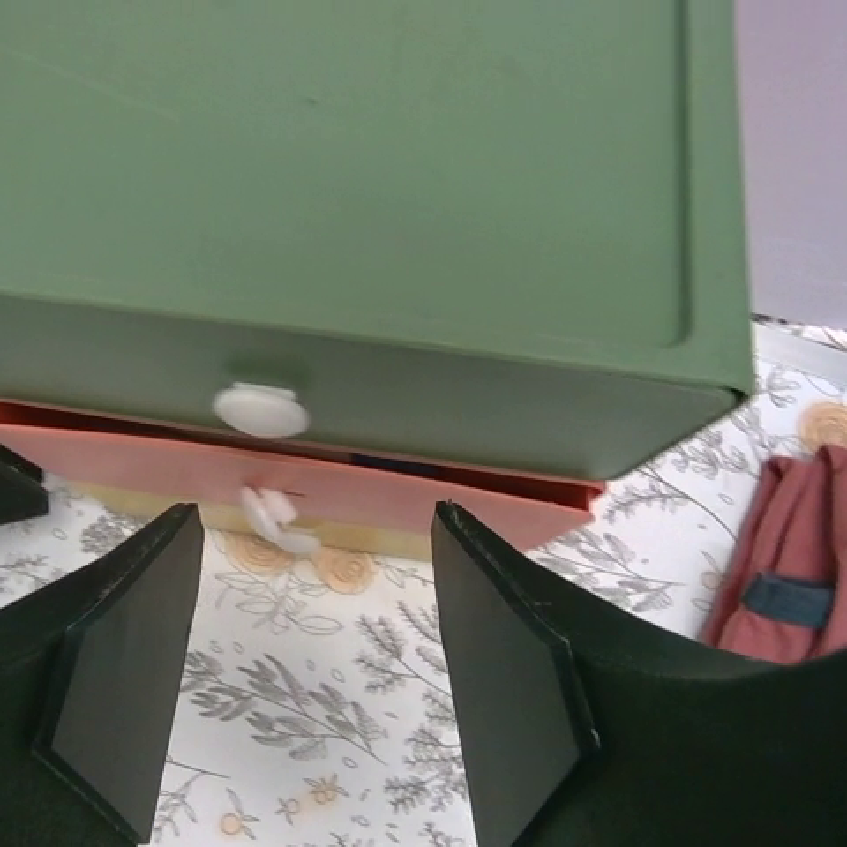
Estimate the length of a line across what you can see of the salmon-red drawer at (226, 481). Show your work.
Actual size: about 17.8 cm
Opposite edges: (18, 453), (572, 529)
Apparent size = sqrt((572 - 18)^2 + (529 - 453)^2) = 559 px
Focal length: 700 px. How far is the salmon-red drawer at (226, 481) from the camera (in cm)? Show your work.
Distance = focal length * actual size / apparent size = 700 * 17.8 / 559 = 22.3 cm
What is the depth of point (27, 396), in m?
0.19
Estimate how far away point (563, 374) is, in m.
0.13
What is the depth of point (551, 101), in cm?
14.5
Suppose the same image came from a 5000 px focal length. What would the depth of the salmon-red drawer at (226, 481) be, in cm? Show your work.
Distance = focal length * actual size / apparent size = 5000 * 17.8 / 559 = 159.2 cm
